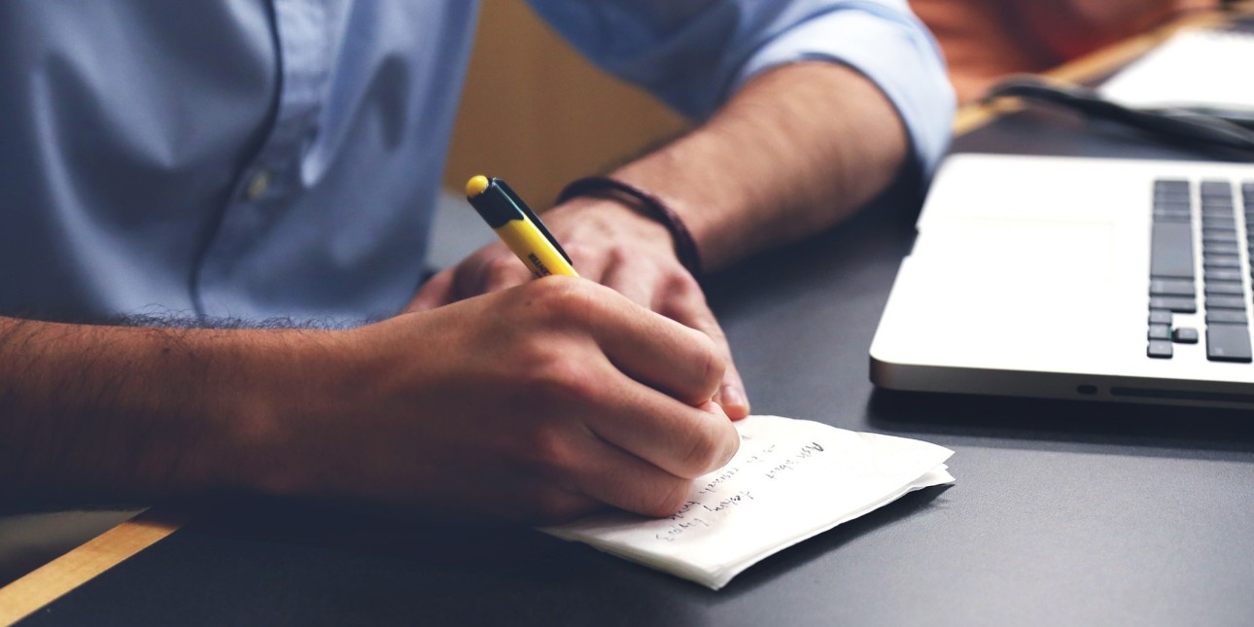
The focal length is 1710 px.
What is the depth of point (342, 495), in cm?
49.8
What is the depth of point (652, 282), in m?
0.620
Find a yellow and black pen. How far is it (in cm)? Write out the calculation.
Position in the image: (518, 227)
Edge pixels: (471, 178), (566, 275)
Apparent size = √((566 - 471)² + (275 - 178)²) = 136 px
Physical size ≈ 4.0 cm
Distance = focal length × physical size / apparent size = 1710 × 4.0 / 136 = 50.3 cm
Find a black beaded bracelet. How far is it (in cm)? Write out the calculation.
Position in the image: (643, 207)
Edge pixels: (580, 178), (700, 256)
Apparent size = √((700 - 580)² + (256 - 178)²) = 143 px
Physical size ≈ 5.7 cm
Distance = focal length × physical size / apparent size = 1710 × 5.7 / 143 = 68.2 cm
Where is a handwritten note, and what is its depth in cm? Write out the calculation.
Position in the image: (768, 500)
Edge pixels: (541, 530), (948, 450)
Apparent size = √((948 - 541)² + (530 - 450)²) = 415 px
Physical size ≈ 12.0 cm
Distance = focal length × physical size / apparent size = 1710 × 12.0 / 415 = 49.4 cm
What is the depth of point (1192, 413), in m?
0.550
